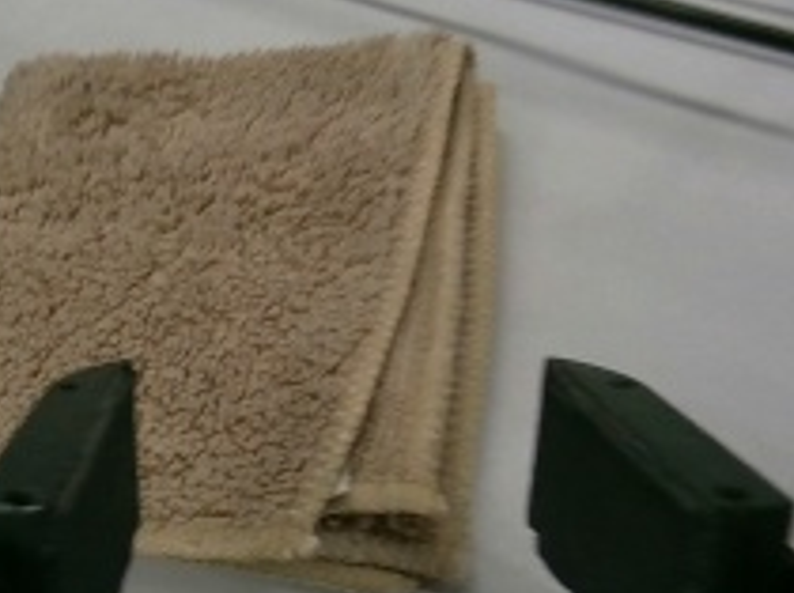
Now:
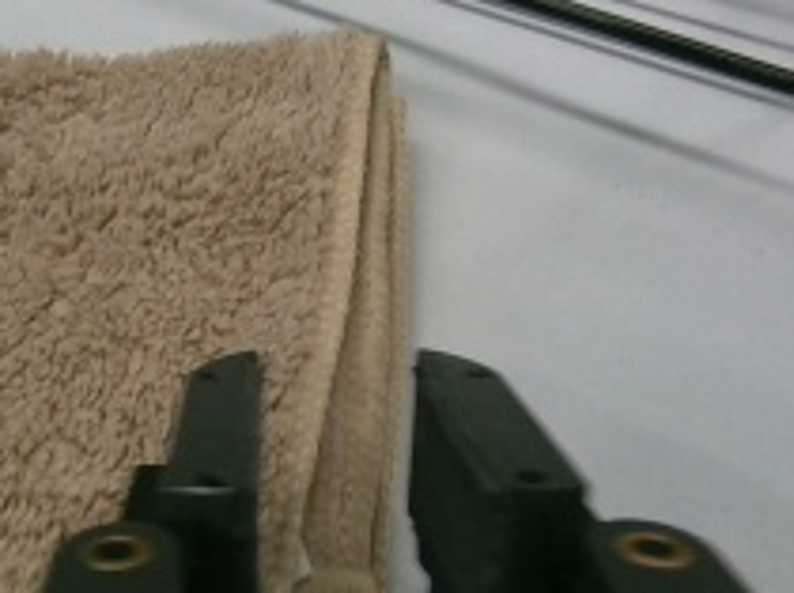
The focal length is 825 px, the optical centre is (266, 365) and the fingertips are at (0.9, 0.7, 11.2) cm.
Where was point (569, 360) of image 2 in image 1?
[653, 314]
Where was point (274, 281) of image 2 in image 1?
[347, 267]
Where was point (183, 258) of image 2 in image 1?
[270, 242]
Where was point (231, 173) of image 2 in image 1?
[319, 170]
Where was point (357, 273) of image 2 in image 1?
[423, 257]
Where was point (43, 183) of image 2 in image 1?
[152, 170]
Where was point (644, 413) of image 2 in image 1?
[728, 361]
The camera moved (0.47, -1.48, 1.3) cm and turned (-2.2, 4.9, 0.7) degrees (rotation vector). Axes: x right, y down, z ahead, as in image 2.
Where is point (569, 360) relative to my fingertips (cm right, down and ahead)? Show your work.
Match in image 1: (653, 314)
Lens distortion: small
Without the rotation = (653, 314) rotated by (2.2, -4.9, -0.7) degrees = (570, 280)
Shift in y = 280 - 360 = -80 px
Pixels from centre = 280 - 365 = -85 px
Depth = (focal length × move down - pixels from centre × move ahead) / shift = (825 × (-1.48) - (-85) × 1.3) / (-80) = (-1221 - (-110.5)) / (-80) = -1110.5 / (-80) = 13.9 cm
Right of the camera = (x - centre x) × depth / focal length = (569 - 266) × 13.9 / 825 = 5.1 cm
Down from the camera = (y - centre y) × depth / focal length = (360 - 365) × 13.9 / 825 = -0.1 cm
Offset = (right, down, depth) - fingertips = (5.1, -0.1, 13.9) - (0.9, 0.7, 11.2) = (4.2, -0.8, 2.7) cm
If I closed now, would that point be between the fingertips? no
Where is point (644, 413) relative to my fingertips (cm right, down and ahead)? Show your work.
Match in image 1: (728, 361)
Lens distortion: small
Without the rotation = (728, 361) rotated by (2.2, -4.9, -0.7) degrees = (639, 325)
Shift in y = 325 - 413 = -88 px
Pixels from centre = 325 - 365 = -40 px
Depth = (focal length × move down - pixels from centre × move ahead) / shift = (825 × (-1.48) - (-40) × 1.3) / (-88) = (-1221 - (-52)) / (-88) = -1169 / (-88) = 13.3 cm
Right of the camera = (x - centre x) × depth / focal length = (644 - 266) × 13.3 / 825 = 6.1 cm
Down from the camera = (y - centre y) × depth / focal length = (413 - 365) × 13.3 / 825 = 0.8 cm
Offset = (right, down, depth) - fingertips = (6.1, 0.8, 13.3) - (0.9, 0.7, 11.2) = (5.2, 0.1, 2.1) cm
If I closed now, would that point be between the fingertips? no
